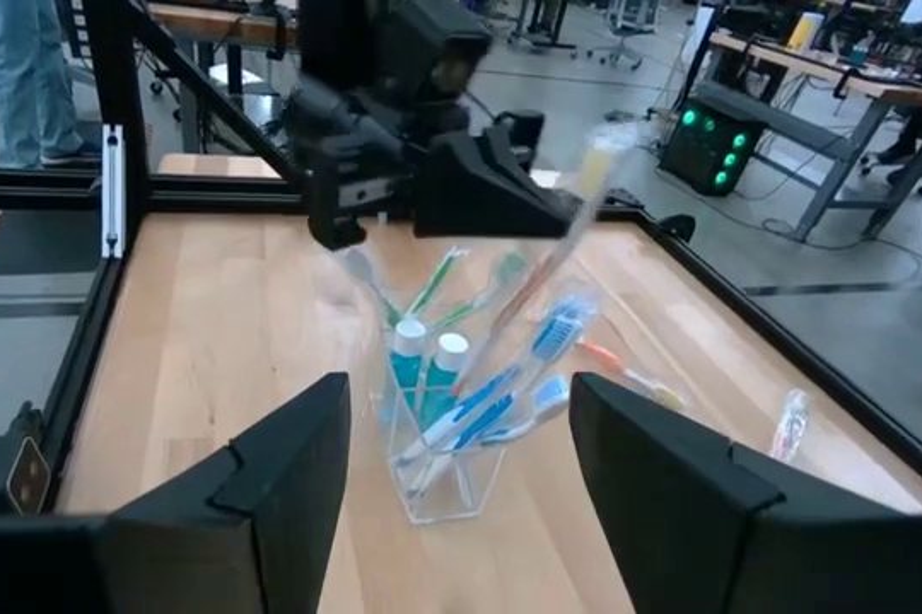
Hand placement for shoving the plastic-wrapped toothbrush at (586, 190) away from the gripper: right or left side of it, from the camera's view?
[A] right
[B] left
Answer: B
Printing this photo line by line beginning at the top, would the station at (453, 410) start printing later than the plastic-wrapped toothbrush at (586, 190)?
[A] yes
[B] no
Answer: A
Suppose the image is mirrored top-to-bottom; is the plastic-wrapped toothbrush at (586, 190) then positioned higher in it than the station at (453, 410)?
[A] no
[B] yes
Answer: A
